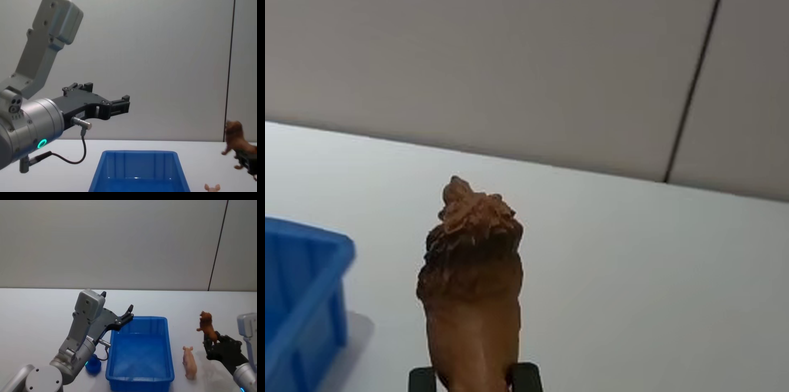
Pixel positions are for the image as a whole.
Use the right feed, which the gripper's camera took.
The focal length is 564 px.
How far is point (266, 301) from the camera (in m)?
0.371
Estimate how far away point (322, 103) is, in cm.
58.3
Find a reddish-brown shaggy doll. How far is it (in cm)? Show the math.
Position in the image: (474, 305)
Edges: (426, 336), (518, 339)
Span in the image = √((518 − 426)² + (339 − 336)²) = 92 px
Real span ≈ 2.8 cm
Distance from the camera = focal length × real span / span in the image = 564 × 2.8 / 92 = 17.2 cm
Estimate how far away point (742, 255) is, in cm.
44.6
